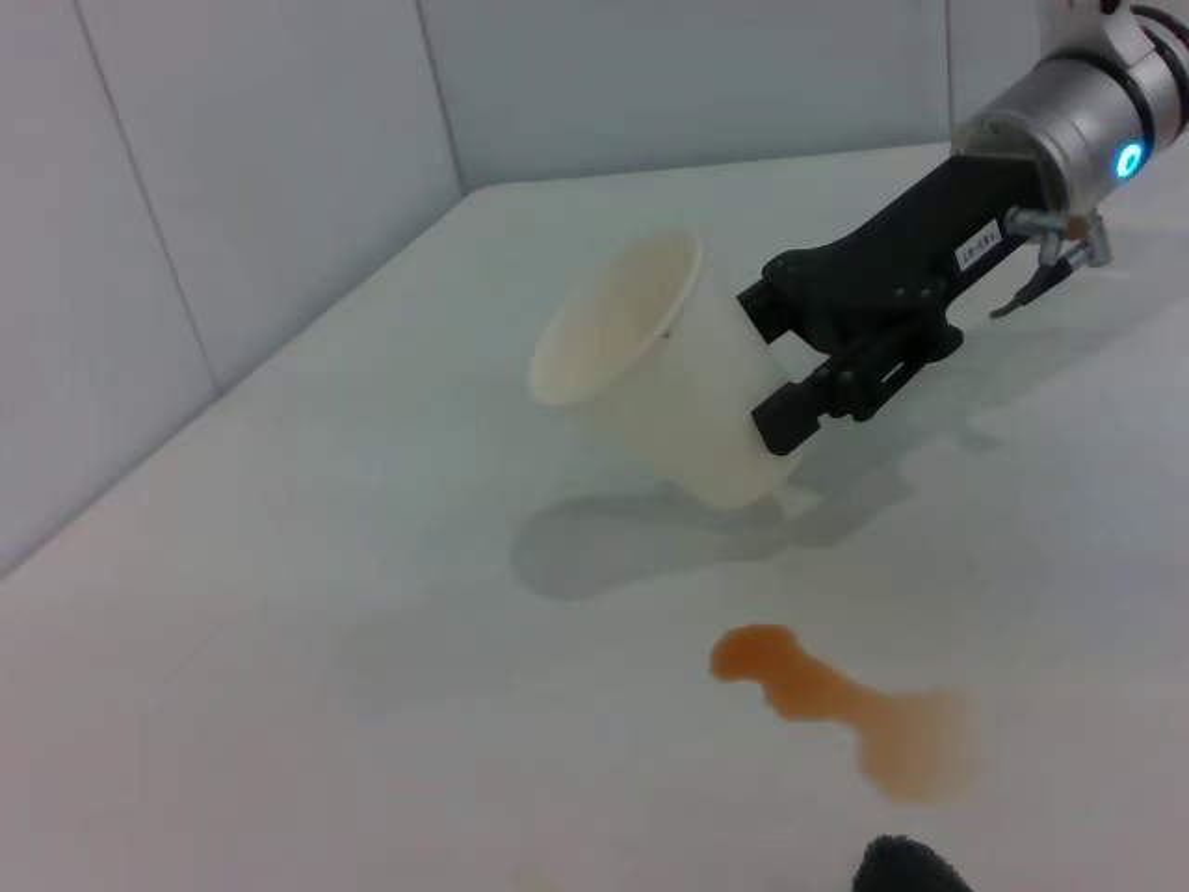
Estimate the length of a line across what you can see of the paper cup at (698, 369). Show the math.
Physical size ≈ 6.3 cm
Edges: (602, 430), (756, 333)
Size in pixels = √((756 - 602)² + (430 - 333)²) = 182 px
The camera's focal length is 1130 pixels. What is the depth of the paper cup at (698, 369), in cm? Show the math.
Depth = focal length × physical size / size in pixels = 1130 × 6.3 / 182 = 39.1 cm
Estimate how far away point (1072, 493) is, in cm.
42.0
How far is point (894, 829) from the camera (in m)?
0.296
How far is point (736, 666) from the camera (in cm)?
36.2
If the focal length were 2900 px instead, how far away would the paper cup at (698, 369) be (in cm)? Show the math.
Depth = focal length × physical size / size in pixels = 2900 × 6.3 / 182 = 100.4 cm
